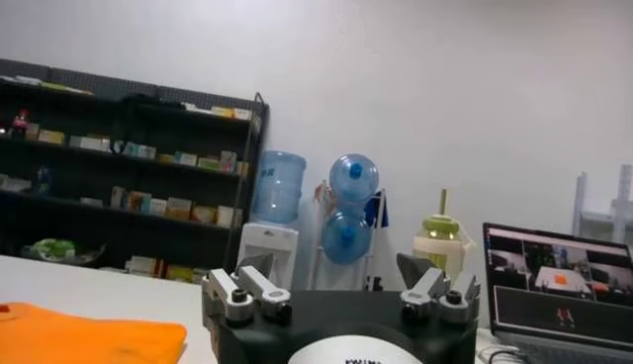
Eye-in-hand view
1. Measure the straight-line distance from point (595, 98) to point (402, 121). Answer in m.
1.34
2. Compute the norm of the vector from point (33, 44) to point (46, 333). Answer in m.
2.59
3. If I'm looking through this camera, how far away is point (46, 333)? Answer in m.
0.40
4. need distance point (173, 248) to point (236, 54)
Answer in m.
1.33
